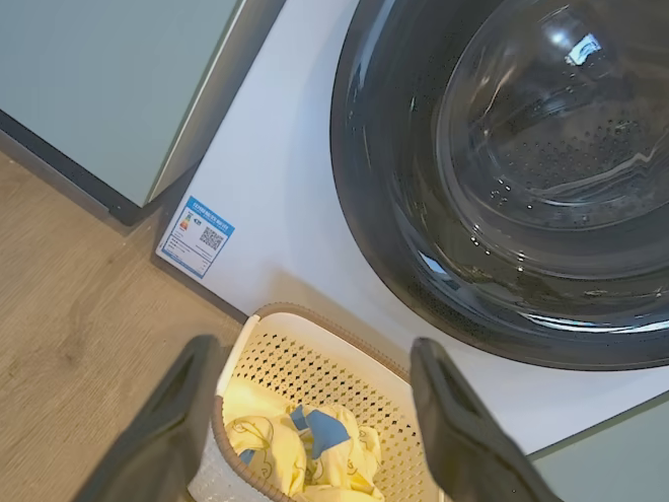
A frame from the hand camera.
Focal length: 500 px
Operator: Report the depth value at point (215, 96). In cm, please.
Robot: The camera sees point (215, 96) at a depth of 55cm.
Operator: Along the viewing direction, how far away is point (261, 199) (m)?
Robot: The distance between the lens and point (261, 199) is 0.58m.
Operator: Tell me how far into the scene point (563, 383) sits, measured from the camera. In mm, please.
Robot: Point (563, 383) has a depth from the camera of 624mm.
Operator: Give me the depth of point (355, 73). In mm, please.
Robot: The depth of point (355, 73) is 452mm.
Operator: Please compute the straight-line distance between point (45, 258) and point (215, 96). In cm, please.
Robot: Between point (45, 258) and point (215, 96), the distance is 30cm.
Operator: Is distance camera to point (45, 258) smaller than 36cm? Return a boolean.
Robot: False
